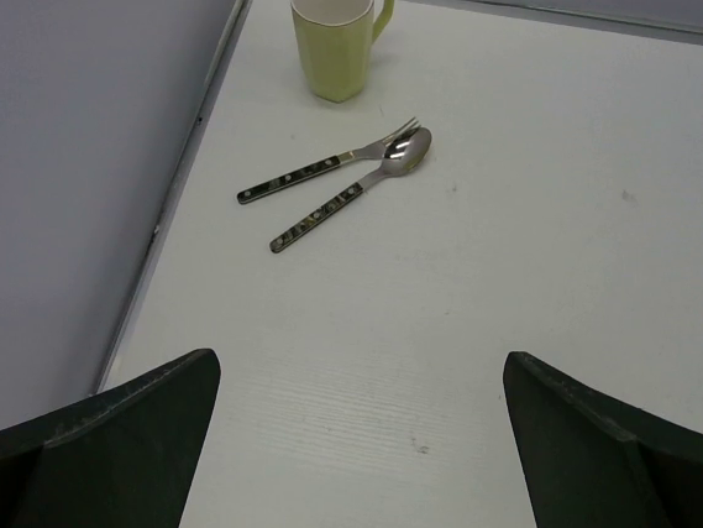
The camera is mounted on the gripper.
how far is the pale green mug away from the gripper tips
~42.0 cm
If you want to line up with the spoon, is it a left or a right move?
right
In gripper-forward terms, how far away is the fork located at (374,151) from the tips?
~38.4 cm
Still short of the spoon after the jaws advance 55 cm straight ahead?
no
